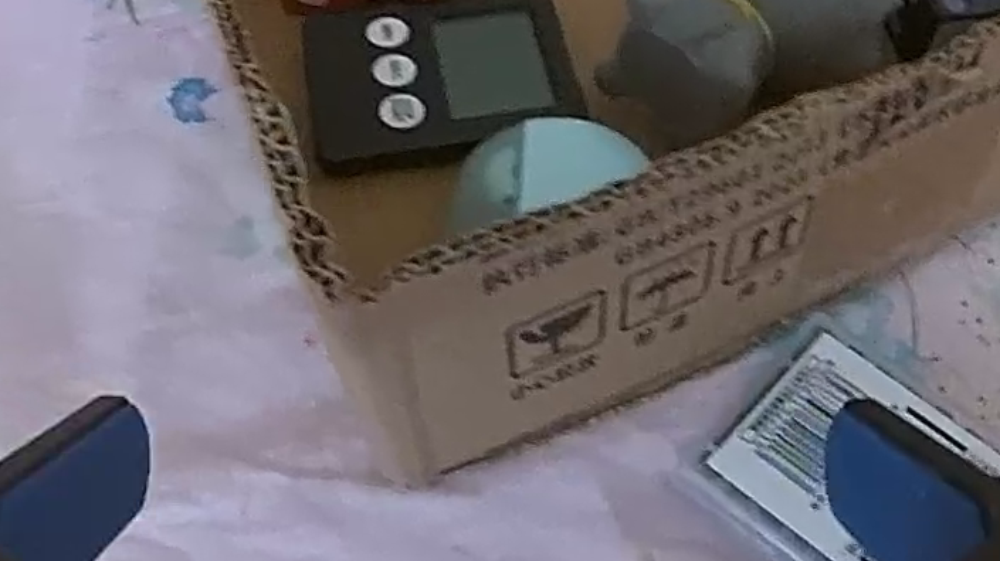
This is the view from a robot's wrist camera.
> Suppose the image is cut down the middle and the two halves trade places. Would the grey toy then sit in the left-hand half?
Yes.
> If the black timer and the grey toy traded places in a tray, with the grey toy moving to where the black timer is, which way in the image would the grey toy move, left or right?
Left.
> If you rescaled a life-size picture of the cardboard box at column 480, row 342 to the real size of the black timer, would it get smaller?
Yes.
